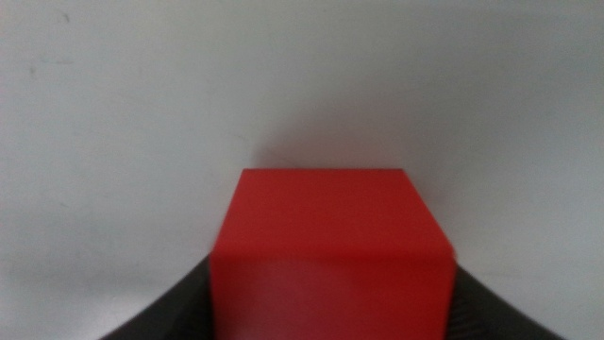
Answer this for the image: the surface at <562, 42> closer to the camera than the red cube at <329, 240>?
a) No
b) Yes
a
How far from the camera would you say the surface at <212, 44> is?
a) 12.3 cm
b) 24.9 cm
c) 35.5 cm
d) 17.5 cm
a
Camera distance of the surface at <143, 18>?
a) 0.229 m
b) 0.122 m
b
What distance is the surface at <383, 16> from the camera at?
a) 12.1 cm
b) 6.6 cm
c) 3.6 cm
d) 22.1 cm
a
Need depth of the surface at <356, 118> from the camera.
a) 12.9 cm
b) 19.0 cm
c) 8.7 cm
a
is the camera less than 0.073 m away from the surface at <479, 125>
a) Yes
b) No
b
